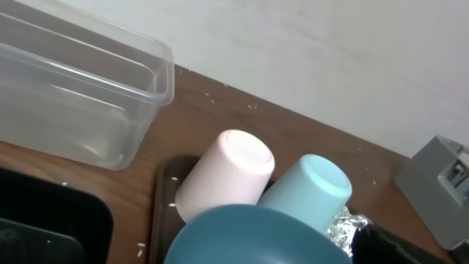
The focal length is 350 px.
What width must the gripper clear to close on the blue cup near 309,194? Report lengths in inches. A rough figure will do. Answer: Best guess: 2 in.
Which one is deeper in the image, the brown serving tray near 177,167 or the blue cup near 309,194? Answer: Farther: the brown serving tray
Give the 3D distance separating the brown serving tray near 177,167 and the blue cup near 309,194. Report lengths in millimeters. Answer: It comes to 140 mm.
